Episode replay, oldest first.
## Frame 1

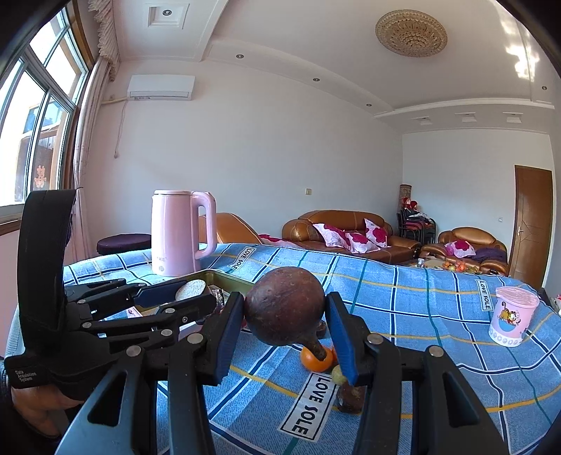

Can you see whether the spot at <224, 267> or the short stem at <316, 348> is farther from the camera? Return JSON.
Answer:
{"value": "spot at <224, 267>"}
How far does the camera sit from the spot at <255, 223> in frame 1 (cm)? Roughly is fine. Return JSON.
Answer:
{"value_cm": 267}
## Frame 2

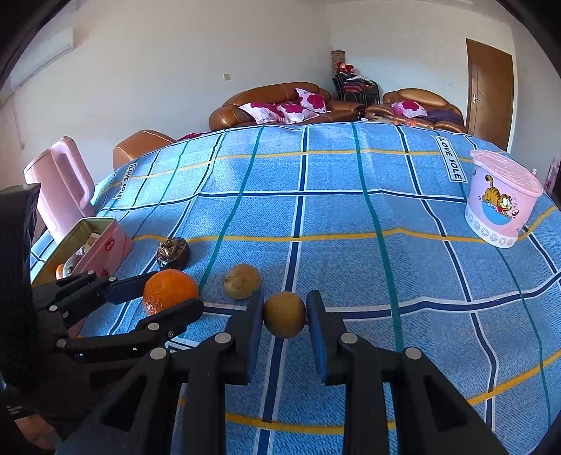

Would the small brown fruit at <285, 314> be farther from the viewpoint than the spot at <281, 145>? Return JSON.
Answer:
{"value": false}
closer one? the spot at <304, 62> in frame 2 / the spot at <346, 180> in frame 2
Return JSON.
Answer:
{"value": "spot at <346, 180> in frame 2"}
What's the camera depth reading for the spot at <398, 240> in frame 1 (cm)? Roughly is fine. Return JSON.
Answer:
{"value_cm": 319}
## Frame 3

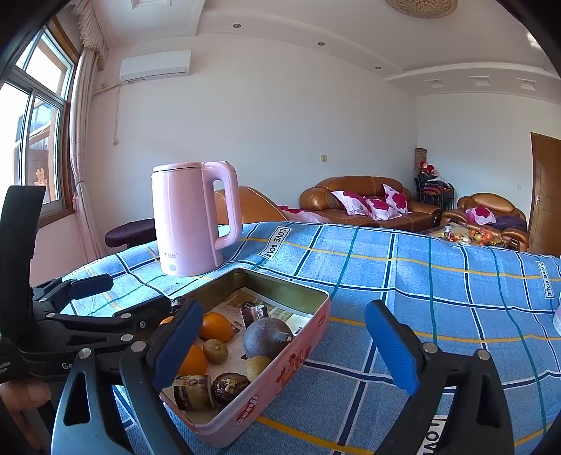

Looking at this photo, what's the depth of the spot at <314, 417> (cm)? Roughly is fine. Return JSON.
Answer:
{"value_cm": 13}
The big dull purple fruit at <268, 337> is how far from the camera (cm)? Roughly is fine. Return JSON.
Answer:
{"value_cm": 18}
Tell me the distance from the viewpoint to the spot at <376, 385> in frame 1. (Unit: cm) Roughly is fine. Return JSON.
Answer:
{"value_cm": 5}
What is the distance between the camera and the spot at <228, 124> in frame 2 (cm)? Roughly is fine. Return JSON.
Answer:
{"value_cm": 205}
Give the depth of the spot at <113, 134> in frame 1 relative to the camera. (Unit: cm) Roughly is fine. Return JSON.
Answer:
{"value_cm": 162}
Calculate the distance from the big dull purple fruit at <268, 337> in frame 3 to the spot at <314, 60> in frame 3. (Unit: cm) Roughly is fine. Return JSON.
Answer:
{"value_cm": 339}
